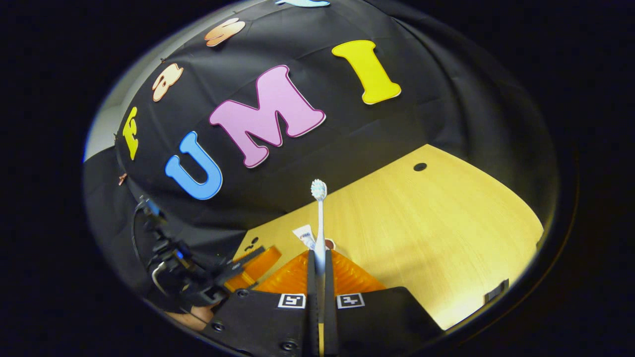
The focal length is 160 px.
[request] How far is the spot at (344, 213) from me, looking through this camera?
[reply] about 52.7 cm
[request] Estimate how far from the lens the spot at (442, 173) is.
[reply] about 38.0 cm
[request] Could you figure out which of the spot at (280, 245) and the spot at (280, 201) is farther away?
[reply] the spot at (280, 201)
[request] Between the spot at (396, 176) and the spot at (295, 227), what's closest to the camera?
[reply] the spot at (396, 176)
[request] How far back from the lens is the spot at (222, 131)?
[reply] about 48.4 cm
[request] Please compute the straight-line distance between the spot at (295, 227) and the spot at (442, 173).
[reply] about 58.5 cm
